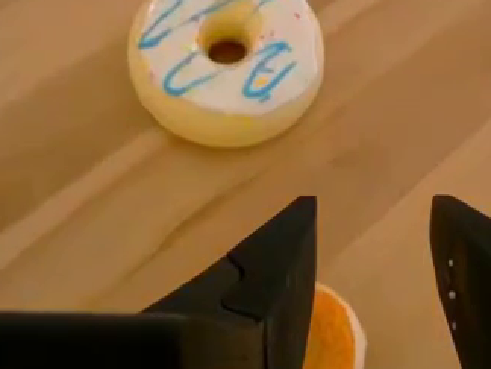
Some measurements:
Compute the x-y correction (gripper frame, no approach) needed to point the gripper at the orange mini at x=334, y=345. 0.3 centimetres to the left and 7.5 centimetres down
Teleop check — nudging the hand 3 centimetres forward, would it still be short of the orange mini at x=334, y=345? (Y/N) Y
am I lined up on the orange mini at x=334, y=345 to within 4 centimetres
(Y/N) N
